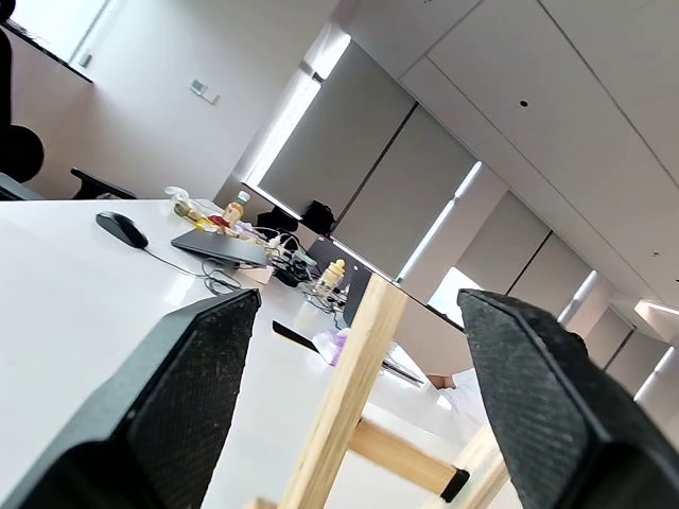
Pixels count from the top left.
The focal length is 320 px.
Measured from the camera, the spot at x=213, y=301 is 8 cm away.
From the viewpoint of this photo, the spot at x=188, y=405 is 6 cm away.
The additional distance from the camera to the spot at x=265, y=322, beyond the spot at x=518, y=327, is 65 cm.
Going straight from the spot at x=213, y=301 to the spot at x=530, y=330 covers 7 cm.
